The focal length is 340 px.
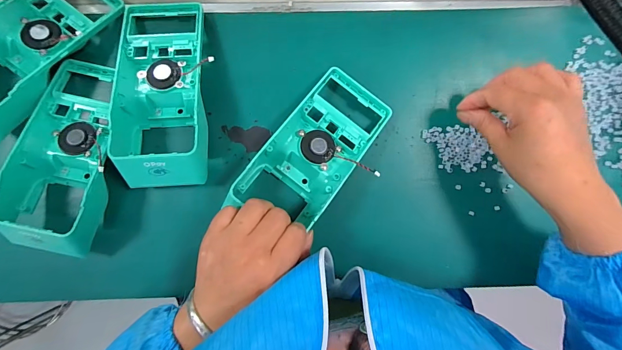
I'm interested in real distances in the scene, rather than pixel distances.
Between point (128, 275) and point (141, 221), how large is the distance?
0.188ft

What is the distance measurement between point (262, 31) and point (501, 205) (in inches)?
12.49

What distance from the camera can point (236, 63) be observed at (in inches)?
13.87

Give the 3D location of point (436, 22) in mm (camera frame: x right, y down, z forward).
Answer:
(140, -171, 372)

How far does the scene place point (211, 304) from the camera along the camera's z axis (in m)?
0.275

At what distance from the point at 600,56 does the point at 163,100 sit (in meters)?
0.474

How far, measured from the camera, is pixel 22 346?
101.5 centimetres

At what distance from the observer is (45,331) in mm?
1047

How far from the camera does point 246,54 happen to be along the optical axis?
0.353 m

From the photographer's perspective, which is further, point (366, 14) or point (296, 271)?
point (366, 14)

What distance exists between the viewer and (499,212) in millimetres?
364

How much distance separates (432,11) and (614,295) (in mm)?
310

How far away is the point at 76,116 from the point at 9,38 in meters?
0.103

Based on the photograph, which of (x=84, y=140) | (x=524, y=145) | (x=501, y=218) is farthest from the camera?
(x=501, y=218)

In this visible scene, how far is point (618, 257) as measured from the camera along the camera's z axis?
268 millimetres

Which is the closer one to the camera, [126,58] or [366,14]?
[126,58]

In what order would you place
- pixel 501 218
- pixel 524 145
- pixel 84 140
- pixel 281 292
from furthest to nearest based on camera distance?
pixel 501 218, pixel 84 140, pixel 524 145, pixel 281 292

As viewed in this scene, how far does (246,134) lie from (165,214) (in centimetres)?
12.0

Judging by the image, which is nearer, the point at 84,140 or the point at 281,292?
the point at 281,292

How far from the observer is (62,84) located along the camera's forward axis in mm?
334

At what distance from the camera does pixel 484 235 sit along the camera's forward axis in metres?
0.361

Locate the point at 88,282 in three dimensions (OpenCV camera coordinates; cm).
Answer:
(-22.4, 10.7, 33.8)

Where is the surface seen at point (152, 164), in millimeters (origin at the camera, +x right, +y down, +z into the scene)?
(-144, -10, 301)
